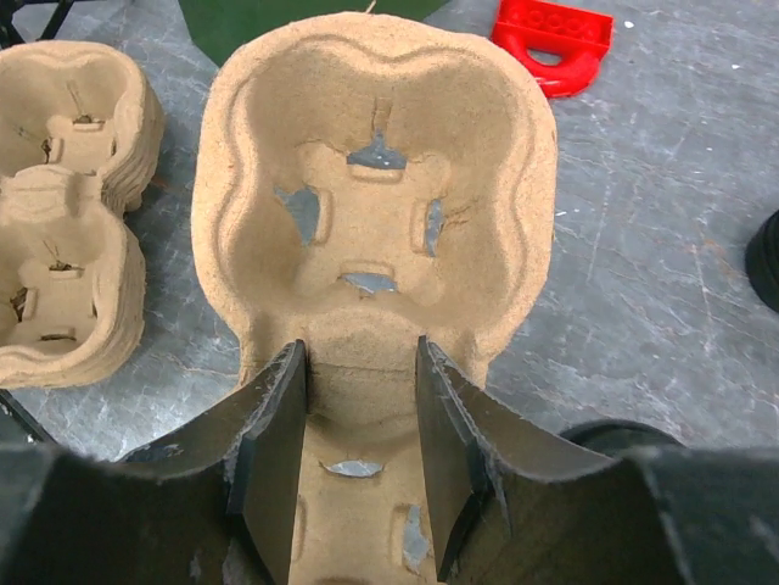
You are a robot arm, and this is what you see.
can u tell if the tan pulp cup carrier at (x=27, y=316) is left or right of gripper
Answer:
left
How much does the wrist need to advance for the fingertips to be even with the tan pulp cup carrier at (x=27, y=316) (centimetres)?
Answer:
approx. 10.6 centimetres
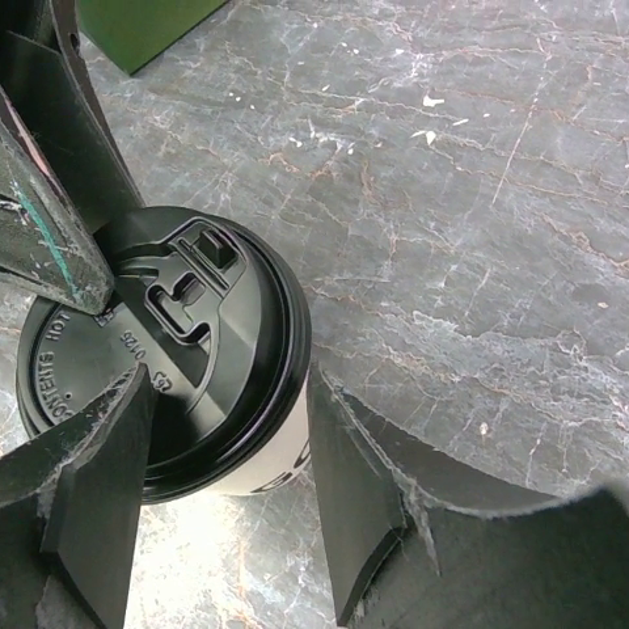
How much does the wrist need to advance for the fingertips to be even with the black lid at (x=205, y=315) (centimetres)?
Answer:
approx. 1.8 centimetres
